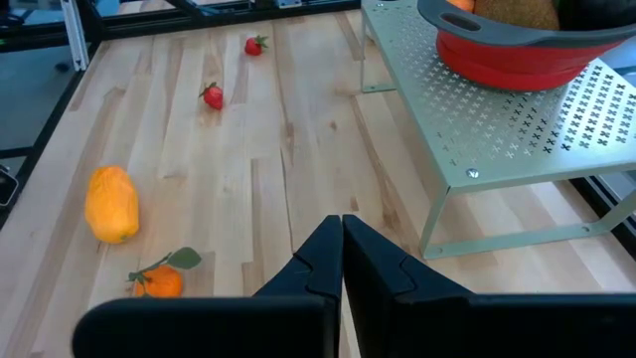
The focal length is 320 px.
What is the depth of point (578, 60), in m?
0.253
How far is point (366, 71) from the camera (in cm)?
57.4
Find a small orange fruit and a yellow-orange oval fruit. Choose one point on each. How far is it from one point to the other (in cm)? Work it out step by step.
Small orange fruit: pixel (164, 281), depth ≈ 32.4 cm
Yellow-orange oval fruit: pixel (111, 210), depth ≈ 36.5 cm
Offset across the image ≈ 10.5 cm
Depth offset = 36.5 - 32.4 = 4.1 cm
Total distance = √(offset across the image² + depth offset²) = √(10.5² + 4.1²) = 11.3 cm
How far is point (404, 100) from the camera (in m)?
0.320
